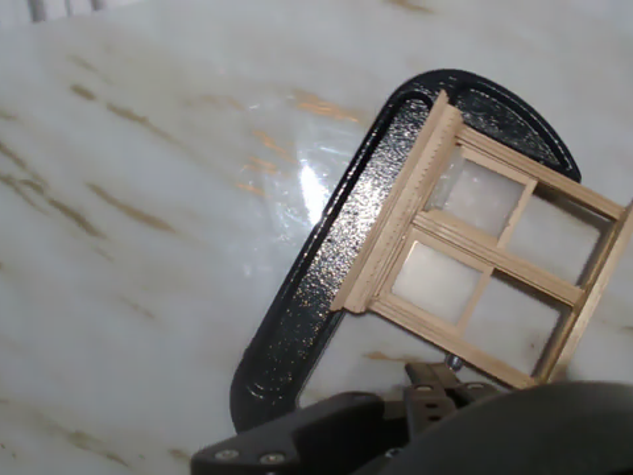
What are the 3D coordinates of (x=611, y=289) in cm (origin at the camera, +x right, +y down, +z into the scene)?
(20.4, 3.6, 41.0)

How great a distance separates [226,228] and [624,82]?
0.985 ft

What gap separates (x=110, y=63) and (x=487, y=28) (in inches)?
10.74

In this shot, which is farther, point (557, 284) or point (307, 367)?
point (307, 367)

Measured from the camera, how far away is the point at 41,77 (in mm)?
438

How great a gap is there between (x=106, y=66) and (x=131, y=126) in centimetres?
4.8

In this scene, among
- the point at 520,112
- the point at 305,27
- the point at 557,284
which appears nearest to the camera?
the point at 557,284

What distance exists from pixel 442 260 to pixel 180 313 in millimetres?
186

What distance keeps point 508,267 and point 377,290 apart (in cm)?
8.6

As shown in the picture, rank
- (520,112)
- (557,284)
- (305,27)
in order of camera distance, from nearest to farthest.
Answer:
(557,284) < (520,112) < (305,27)

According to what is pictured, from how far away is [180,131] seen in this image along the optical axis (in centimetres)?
43.0

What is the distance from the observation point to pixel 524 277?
1.259 feet

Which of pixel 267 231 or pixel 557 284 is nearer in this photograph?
pixel 557 284

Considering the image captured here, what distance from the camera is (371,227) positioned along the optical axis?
0.408 meters

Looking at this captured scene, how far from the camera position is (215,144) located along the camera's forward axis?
0.428m

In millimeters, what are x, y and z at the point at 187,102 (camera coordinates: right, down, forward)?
(-92, -97, 431)

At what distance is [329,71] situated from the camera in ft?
1.406

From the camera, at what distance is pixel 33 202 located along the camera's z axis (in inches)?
16.99

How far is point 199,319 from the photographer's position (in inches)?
16.52

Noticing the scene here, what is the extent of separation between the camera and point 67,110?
43.5 centimetres

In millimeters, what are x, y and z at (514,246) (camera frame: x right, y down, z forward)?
(138, 6, 414)

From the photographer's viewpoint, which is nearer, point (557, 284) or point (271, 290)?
point (557, 284)
